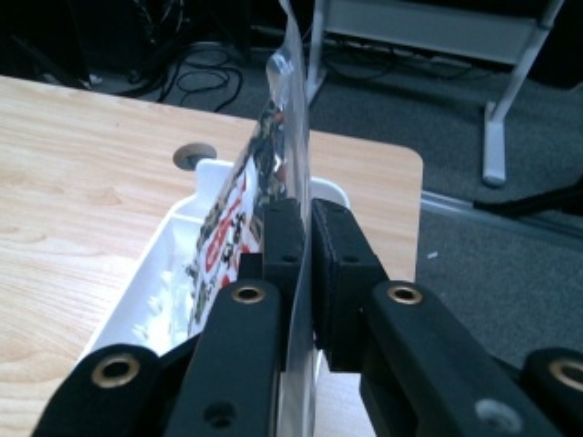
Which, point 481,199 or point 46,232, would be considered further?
point 481,199

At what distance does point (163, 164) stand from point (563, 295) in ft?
3.58

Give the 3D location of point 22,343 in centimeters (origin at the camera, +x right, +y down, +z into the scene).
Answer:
(-21.0, 9.8, 29.6)

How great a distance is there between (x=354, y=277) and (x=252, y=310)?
0.02 meters

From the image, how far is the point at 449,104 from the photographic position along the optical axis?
1.62 m

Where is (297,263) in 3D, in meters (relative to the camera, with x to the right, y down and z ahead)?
(0.001, 0.009, 0.081)

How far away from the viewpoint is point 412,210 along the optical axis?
0.41 metres

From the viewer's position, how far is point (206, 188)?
30.8 centimetres

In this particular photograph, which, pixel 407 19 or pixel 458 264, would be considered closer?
pixel 458 264

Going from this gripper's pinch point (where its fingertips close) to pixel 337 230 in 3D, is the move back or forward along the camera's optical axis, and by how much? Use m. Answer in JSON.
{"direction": "back", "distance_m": 0.020}

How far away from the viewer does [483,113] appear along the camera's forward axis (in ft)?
5.20

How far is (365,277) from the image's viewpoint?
78 mm

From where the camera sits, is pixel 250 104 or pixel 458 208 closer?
pixel 458 208

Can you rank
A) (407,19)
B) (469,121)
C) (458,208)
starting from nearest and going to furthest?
(458,208)
(407,19)
(469,121)

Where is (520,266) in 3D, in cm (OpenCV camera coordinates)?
(62.5, 13.2, 111.8)

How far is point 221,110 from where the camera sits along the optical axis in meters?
1.54

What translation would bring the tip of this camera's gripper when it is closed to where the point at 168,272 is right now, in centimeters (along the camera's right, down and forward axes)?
(-10.4, 3.8, 20.9)

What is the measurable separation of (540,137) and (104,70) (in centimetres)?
172.4

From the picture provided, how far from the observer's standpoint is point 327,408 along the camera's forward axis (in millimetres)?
283

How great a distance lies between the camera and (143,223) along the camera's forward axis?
1.244 feet

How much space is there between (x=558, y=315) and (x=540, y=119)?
2.952 feet

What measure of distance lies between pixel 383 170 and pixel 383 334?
1.290 ft

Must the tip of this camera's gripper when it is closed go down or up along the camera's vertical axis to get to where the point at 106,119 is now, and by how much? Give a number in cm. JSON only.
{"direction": "up", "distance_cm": 13.2}

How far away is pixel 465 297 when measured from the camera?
1046 millimetres

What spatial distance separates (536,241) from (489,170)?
0.891 feet

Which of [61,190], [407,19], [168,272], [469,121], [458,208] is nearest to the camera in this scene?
[168,272]

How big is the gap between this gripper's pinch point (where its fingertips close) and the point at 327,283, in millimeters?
32
